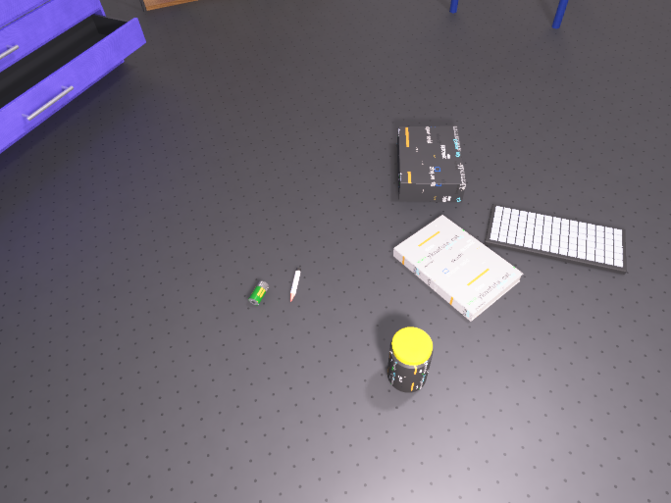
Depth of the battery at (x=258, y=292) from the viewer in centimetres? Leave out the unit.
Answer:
104.5
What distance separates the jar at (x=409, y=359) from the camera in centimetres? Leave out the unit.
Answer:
81.9
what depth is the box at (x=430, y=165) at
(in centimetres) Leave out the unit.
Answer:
123.2
